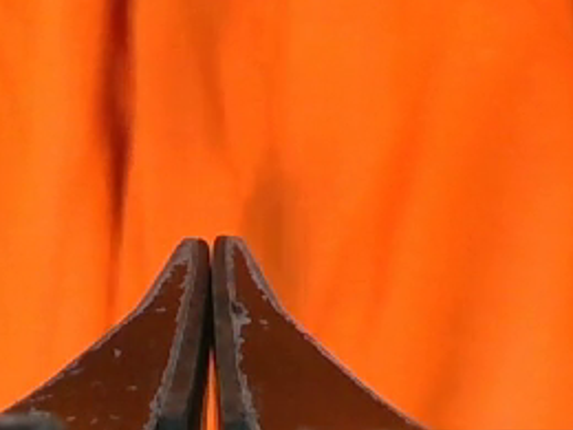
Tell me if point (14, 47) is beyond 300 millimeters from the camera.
No
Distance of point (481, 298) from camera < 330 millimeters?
Yes
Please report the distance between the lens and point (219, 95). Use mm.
169 millimeters
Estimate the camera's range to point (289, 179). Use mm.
176 millimeters
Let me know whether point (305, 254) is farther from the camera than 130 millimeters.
Yes
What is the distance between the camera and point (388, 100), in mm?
172 millimeters
